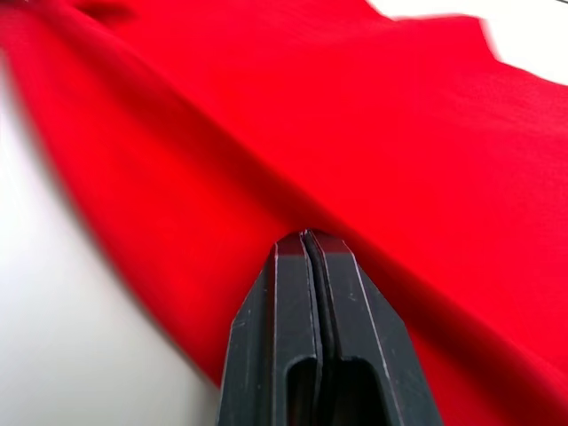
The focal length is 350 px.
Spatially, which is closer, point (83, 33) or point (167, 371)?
point (167, 371)

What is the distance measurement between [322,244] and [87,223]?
0.234 feet

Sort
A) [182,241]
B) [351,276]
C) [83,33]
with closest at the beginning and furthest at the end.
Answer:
[351,276], [182,241], [83,33]

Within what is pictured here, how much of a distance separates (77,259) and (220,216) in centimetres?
4.4

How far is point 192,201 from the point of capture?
10.6cm

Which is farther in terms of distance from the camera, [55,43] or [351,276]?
[55,43]

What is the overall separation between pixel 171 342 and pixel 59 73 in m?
0.123

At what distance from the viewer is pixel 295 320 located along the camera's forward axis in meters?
0.060

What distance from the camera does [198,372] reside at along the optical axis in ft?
0.272

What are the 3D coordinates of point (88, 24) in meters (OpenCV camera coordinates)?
(-0.084, -0.080, 0.148)

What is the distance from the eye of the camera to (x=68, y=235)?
105 millimetres

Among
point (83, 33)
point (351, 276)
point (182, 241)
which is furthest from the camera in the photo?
point (83, 33)

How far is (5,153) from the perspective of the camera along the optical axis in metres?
0.123

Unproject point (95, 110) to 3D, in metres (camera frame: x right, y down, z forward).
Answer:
(-0.071, -0.037, 0.129)

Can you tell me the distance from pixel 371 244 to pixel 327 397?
42 mm

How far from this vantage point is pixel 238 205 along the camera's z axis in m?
0.104

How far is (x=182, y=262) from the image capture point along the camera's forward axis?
0.309 feet

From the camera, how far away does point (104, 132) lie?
0.400 feet

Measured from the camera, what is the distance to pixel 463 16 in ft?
0.717

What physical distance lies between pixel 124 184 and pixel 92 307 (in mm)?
38

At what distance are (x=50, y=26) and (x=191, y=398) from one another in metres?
0.169

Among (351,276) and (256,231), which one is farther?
(256,231)

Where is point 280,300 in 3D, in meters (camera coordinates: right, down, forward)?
(-0.001, 0.016, 0.063)
